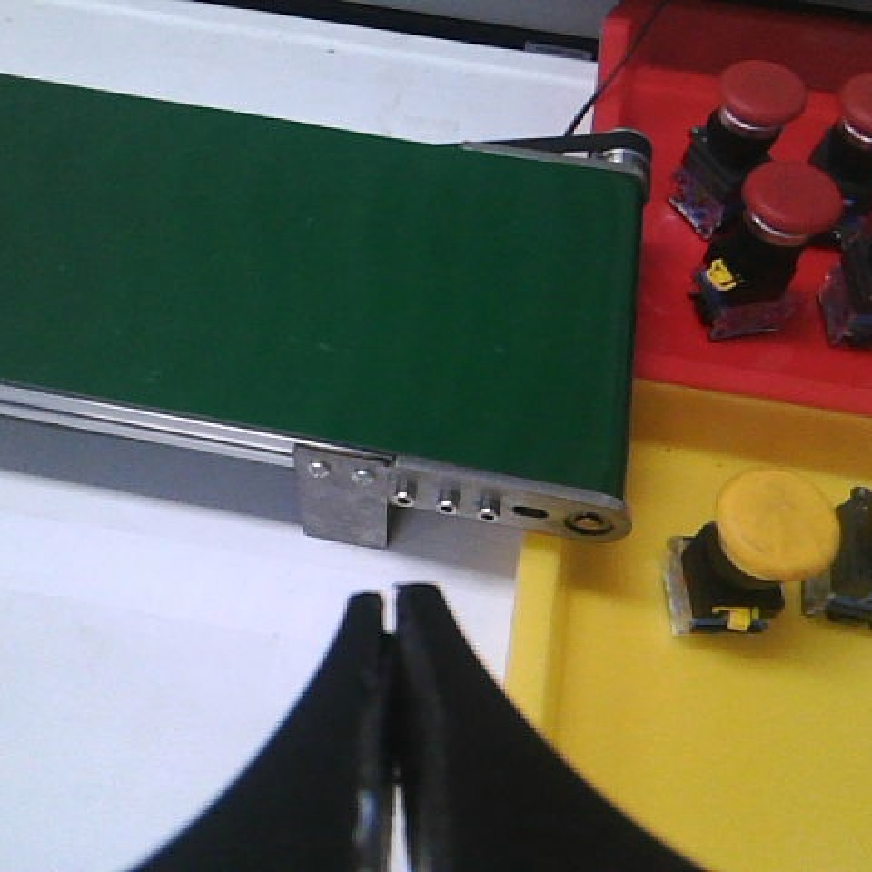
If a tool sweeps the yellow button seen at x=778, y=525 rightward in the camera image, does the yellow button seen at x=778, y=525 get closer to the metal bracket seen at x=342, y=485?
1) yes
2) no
2
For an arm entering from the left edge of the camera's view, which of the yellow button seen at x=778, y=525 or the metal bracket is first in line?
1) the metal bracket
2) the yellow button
1
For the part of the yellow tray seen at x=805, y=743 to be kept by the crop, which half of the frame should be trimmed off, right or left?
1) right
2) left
2
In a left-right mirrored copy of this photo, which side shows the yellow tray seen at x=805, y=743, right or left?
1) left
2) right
1
